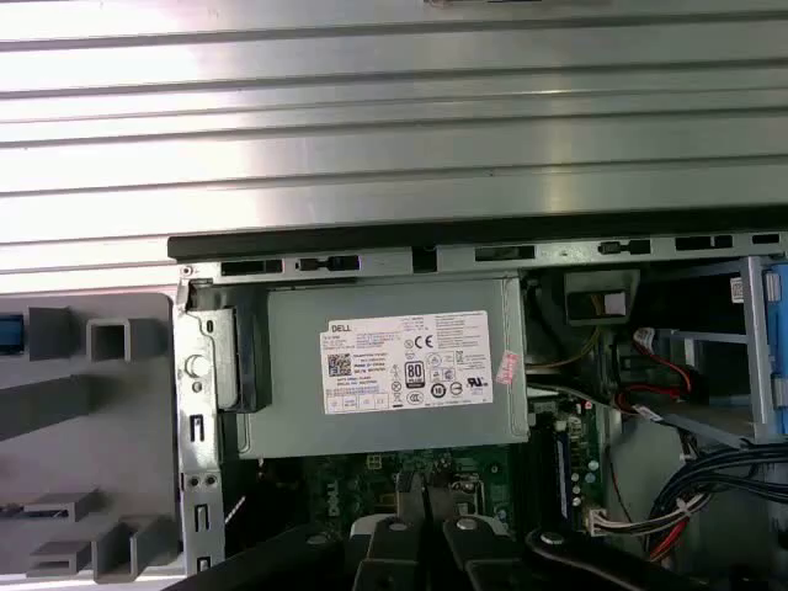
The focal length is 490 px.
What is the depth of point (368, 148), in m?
0.381
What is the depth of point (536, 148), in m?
0.385
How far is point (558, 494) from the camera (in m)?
0.352
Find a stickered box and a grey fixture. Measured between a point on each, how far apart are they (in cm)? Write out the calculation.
Stickered box: at (383, 431), depth ≈ 22.2 cm
Grey fixture: at (86, 408), depth ≈ 36.3 cm
Gap in the image plane ≈ 22.8 cm
Depth gap = 36.3 − 22.2 = 14.1 cm
Distance = √(gap in the image plane² + depth gap²) = √(22.8² + 14.1²) = 26.8 cm
